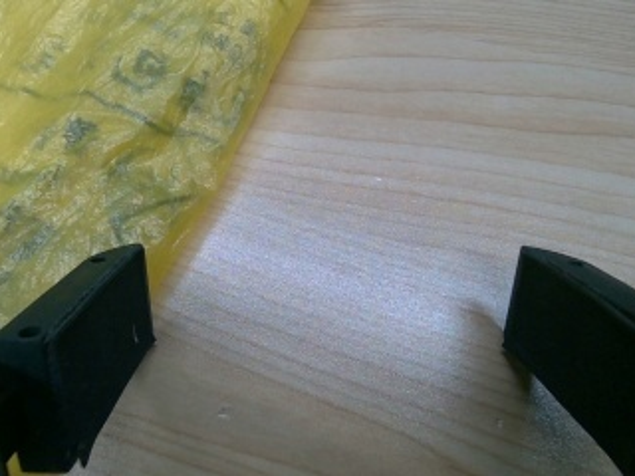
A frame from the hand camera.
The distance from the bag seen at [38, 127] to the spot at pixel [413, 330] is 10.1cm.
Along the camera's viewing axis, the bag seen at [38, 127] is 9.8cm out.
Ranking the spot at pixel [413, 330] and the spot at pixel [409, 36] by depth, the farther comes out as the spot at pixel [409, 36].
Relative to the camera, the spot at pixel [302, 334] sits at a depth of 10.0cm.
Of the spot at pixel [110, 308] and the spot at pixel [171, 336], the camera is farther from the spot at pixel [171, 336].
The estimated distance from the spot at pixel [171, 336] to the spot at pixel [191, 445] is 2.4cm.
